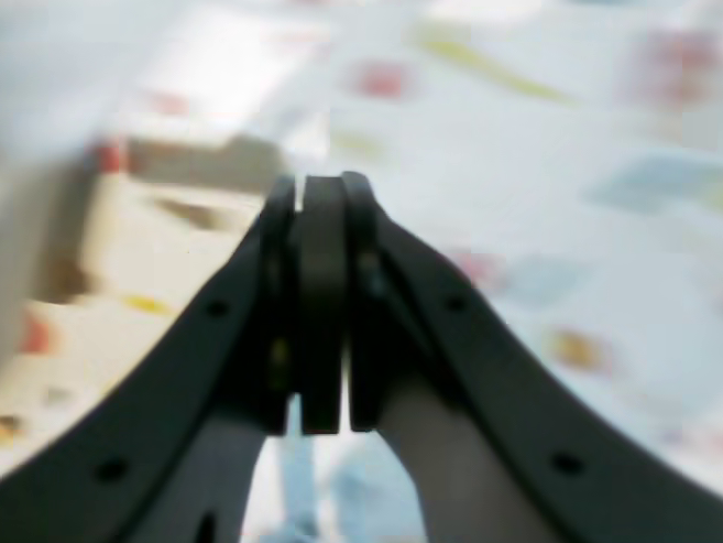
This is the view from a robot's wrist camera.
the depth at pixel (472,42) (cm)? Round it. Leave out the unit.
11

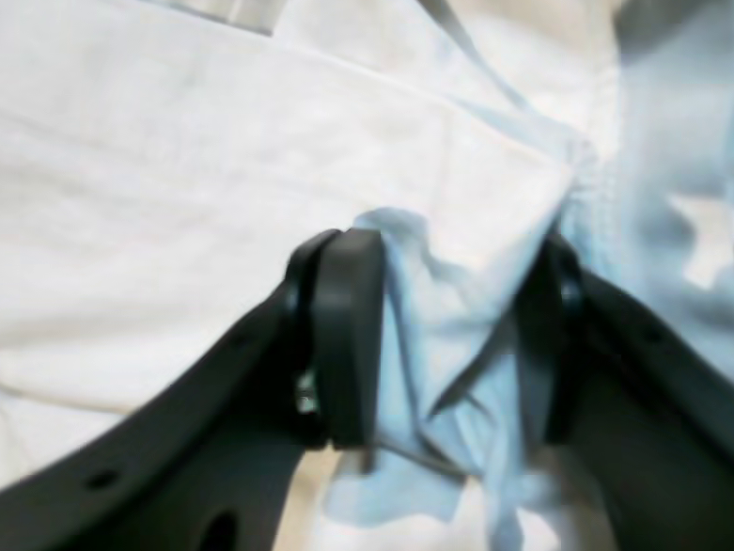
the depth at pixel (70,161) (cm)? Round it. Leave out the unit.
14

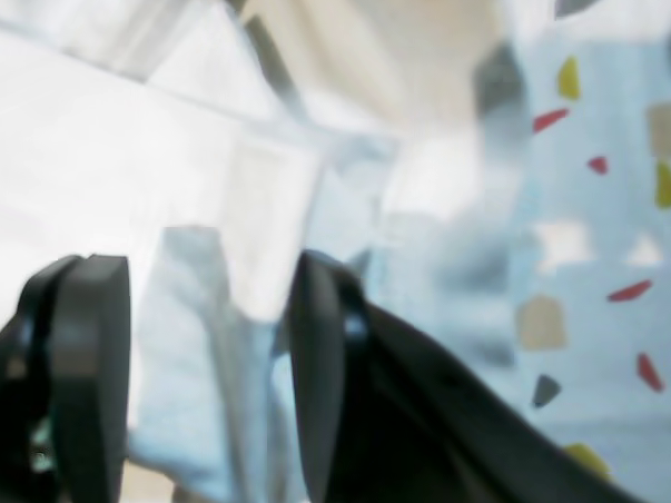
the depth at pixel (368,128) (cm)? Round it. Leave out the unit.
17

